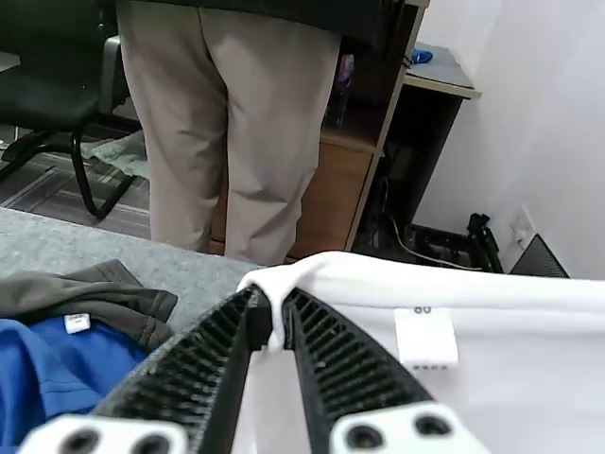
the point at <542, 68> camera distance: 1.04 m
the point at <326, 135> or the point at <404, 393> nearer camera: the point at <404, 393>
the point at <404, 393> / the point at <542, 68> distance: 1.19 m
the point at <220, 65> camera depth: 0.66 m
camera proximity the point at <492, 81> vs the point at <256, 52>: the point at <256, 52>
